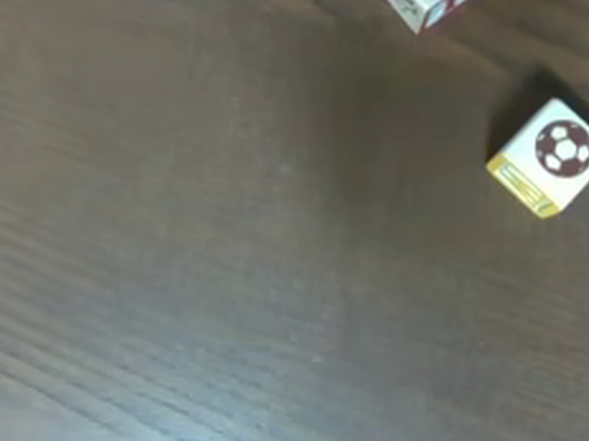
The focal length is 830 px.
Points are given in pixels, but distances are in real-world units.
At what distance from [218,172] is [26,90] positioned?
8.8 centimetres

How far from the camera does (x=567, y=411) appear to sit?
12.71 inches

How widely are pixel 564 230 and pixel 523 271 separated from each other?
0.076ft

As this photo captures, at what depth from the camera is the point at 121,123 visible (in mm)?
339

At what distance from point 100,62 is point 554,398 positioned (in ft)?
0.739

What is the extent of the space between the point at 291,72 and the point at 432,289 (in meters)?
0.104

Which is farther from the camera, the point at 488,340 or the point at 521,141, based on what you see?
the point at 488,340

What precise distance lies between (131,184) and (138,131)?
0.022 metres

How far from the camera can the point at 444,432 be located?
0.323m

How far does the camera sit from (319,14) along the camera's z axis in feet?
1.125

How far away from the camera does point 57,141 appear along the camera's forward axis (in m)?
0.338

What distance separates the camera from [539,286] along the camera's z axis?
0.329 meters

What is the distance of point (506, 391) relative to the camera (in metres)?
0.324

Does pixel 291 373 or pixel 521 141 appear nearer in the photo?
pixel 521 141

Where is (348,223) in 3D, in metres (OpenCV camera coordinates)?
(0.021, 0.000, 0.333)

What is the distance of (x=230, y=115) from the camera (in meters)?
0.339

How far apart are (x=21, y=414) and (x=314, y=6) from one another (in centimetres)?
20.2

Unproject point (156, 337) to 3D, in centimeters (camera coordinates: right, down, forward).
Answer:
(-5.4, 4.5, 32.8)

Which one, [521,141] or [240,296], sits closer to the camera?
[521,141]

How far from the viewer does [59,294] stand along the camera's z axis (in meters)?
0.331

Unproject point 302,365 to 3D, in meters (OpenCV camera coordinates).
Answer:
(0.003, 0.055, 0.326)
